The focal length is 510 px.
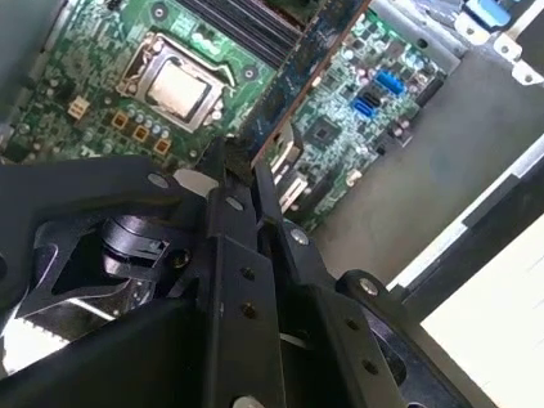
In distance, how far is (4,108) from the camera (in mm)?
349

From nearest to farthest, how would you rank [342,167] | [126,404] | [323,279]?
1. [126,404]
2. [323,279]
3. [342,167]

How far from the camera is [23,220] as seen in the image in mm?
76

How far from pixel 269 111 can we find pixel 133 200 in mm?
71

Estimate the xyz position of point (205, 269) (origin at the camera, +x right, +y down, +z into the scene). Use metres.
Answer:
(-0.012, 0.012, 0.093)

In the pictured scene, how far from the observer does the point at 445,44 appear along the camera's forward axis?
37.3 cm

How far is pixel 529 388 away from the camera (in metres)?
0.705

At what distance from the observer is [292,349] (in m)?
0.091

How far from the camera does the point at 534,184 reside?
9.58 inches

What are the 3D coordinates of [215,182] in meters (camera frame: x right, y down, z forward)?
(-0.015, -0.006, 0.136)

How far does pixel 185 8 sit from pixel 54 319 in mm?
216

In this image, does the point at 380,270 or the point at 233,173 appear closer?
the point at 233,173

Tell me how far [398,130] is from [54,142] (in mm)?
259

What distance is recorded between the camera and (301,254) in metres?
0.121

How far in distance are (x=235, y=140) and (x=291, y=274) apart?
61 mm

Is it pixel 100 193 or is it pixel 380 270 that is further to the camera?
pixel 380 270

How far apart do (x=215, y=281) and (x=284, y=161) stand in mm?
240

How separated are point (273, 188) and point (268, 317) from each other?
0.220ft

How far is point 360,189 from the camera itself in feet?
1.318

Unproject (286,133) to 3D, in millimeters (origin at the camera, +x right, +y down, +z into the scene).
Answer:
(9, -47, 340)

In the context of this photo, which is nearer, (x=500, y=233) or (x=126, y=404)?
(x=126, y=404)

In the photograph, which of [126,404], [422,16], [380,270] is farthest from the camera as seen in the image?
[422,16]

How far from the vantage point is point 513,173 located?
9.57 inches
